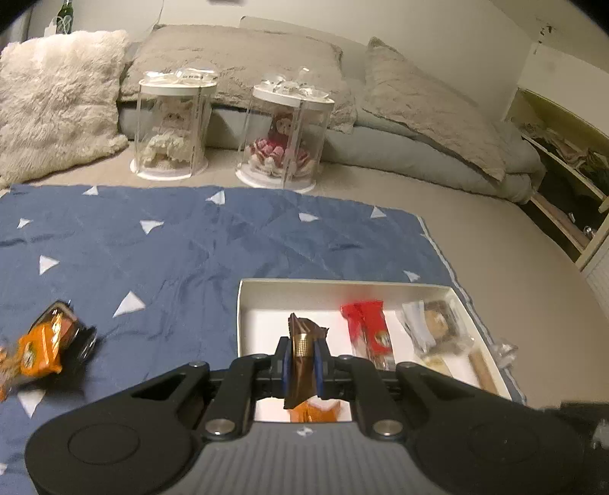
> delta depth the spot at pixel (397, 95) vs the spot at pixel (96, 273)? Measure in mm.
458 millimetres
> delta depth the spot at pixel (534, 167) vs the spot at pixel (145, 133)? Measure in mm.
466 millimetres
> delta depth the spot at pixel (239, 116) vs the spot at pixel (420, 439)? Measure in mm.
622 millimetres
